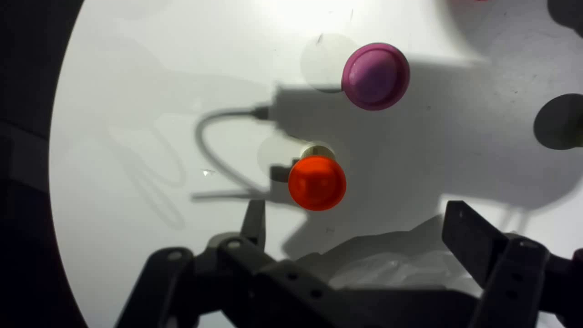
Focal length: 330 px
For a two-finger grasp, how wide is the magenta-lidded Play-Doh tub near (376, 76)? Something like 5.1 centimetres.
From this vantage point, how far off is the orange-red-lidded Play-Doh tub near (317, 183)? Depth: 30.0 centimetres.
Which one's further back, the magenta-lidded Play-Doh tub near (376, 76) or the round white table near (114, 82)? The round white table is further away.
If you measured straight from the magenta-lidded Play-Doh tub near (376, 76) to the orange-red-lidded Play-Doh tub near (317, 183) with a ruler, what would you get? About 10.4 centimetres.
